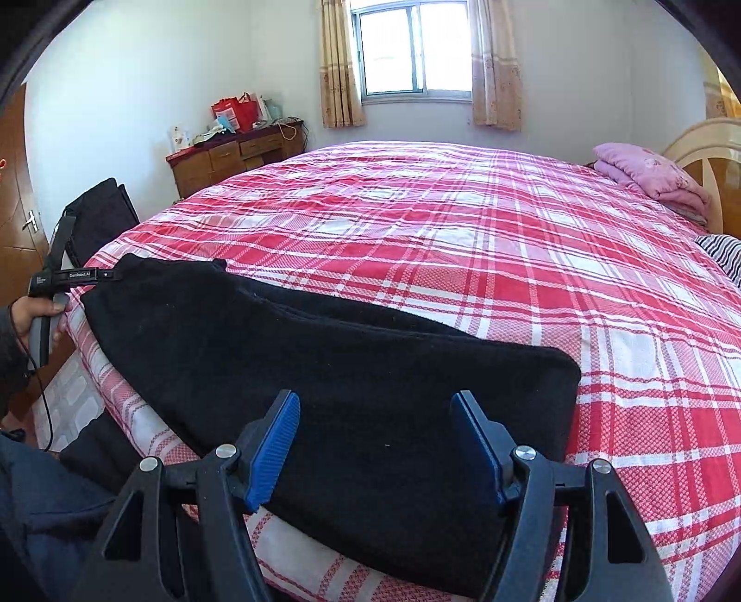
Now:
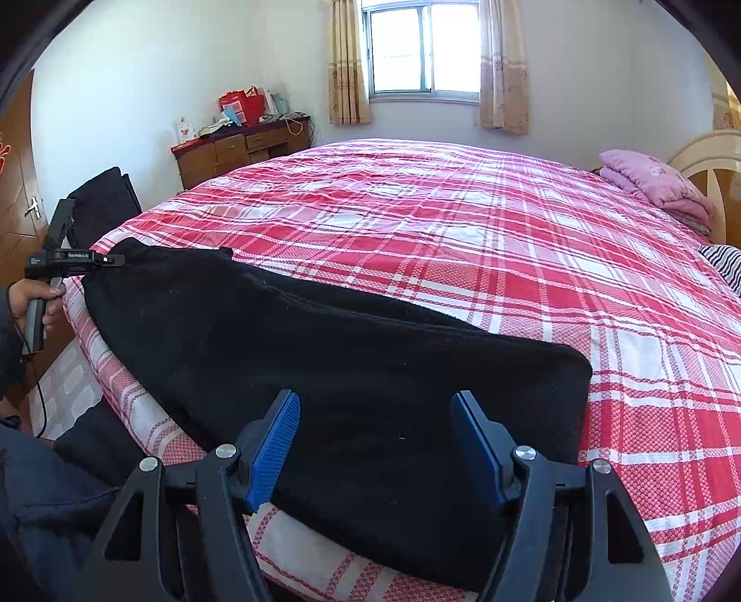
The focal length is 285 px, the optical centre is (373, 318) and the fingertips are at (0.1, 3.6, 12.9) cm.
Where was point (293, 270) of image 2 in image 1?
[285, 279]
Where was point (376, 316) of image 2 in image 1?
[365, 325]
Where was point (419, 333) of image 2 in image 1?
[407, 340]
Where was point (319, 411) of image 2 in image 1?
[315, 416]
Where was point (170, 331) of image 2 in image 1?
[167, 343]
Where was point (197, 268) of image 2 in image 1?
[191, 281]
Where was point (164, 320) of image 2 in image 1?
[161, 332]
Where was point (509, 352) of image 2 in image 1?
[496, 356]
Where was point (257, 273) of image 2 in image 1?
[248, 285]
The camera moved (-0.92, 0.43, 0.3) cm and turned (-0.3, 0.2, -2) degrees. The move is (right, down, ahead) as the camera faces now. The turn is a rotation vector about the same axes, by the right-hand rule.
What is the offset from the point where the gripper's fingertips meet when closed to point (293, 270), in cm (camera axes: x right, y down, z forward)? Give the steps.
Match in image 1: (285, 279)
Lens distortion: small
With the camera's turn undone = (285, 279) rotated by (0.3, -0.2, 2) degrees = (285, 274)
Disparity in x = 285 - 293 = -8 px, too small to triangulate
Depth by eye ≈ 27.1 cm
Right of the camera ≈ -7.9 cm
Down from the camera ≈ -4.8 cm
From the fingertips = (right, down, depth) - fingertips = (-7.9, -4.8, 27.1) - (0.1, 3.6, 12.9) = (-8.0, -8.4, 14.2) cm
Between the fingers? no
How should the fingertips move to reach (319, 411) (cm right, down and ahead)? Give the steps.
Match in image 1: (315, 416)
Lens distortion: too large to triangulate
Depth by eye ≈ 14.4 cm
Right of the camera ≈ -2.9 cm
Down from the camera ≈ 5.0 cm
From the fingertips = (right, down, depth) - fingertips = (-2.9, 5.0, 14.4) - (0.1, 3.6, 12.9) = (-3.0, 1.4, 1.5) cm
Between the fingers? maybe
